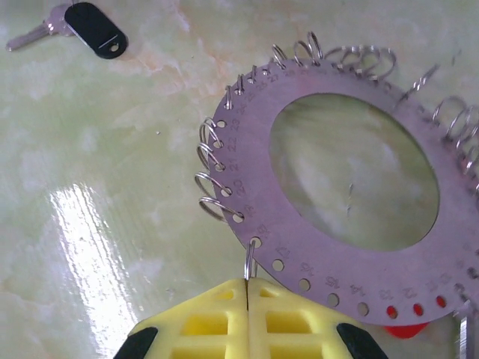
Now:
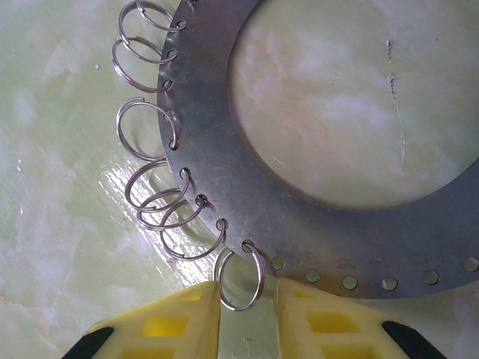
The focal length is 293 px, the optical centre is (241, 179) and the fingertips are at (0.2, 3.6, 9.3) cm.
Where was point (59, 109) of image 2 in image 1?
[117, 151]
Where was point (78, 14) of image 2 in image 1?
[156, 94]
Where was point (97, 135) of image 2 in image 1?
[140, 180]
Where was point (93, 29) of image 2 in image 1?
[163, 107]
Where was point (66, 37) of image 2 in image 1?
[141, 105]
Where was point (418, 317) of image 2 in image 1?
out of view
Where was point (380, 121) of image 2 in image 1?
[337, 231]
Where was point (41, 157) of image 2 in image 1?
[88, 180]
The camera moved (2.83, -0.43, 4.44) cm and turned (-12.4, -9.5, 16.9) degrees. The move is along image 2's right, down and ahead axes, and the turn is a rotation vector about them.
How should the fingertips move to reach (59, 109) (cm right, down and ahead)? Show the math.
Same point in image 1: (117, 151)
Lens distortion: small
Corrected for the turn = (117, 151) rotated by (12.4, 9.5, -16.9) degrees = (156, 119)
Shift in x = 156 - 59 = 97 px
Pixels from centre = 156 - 241 = -85 px
Depth = (focal length * move right - pixels from centre * move ahead) / shift = (293 * 2.83 - (-85) * 4.44) / 97 = (829.19 - (-377.4)) / 97 = 1206.59 / 97 = 12.4 cm
Right of the camera ~ -7.8 cm
Down from the camera ~ -3.1 cm
Offset = (right, down, depth) - fingertips = (-7.8, -3.1, 12.4) - (0.2, 3.6, 9.3) = (-8.0, -6.7, 3.1) cm
If I closed now, would that point be between the fingertips? no
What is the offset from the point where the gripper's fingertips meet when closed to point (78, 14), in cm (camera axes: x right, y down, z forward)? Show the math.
Same point in image 1: (156, 94)
Lens distortion: small
Corrected for the turn = (156, 94) rotated by (12.4, 9.5, -16.9) degrees = (170, 49)
Shift in x = 170 - 78 = 92 px
Pixels from centre = 170 - 241 = -71 px
Depth = (focal length * move right - pixels from centre * move ahead) / shift = (293 * 2.83 - (-71) * 4.44) / 92 = (829.19 - (-315.24)) / 92 = 1144.43 / 92 = 12.4 cm
Right of the camera ~ -7.0 cm
Down from the camera ~ -7.1 cm
Offset = (right, down, depth) - fingertips = (-7.0, -7.1, 12.4) - (0.2, 3.6, 9.3) = (-7.2, -10.7, 3.1) cm
If I closed now, would that point be between the fingertips? no
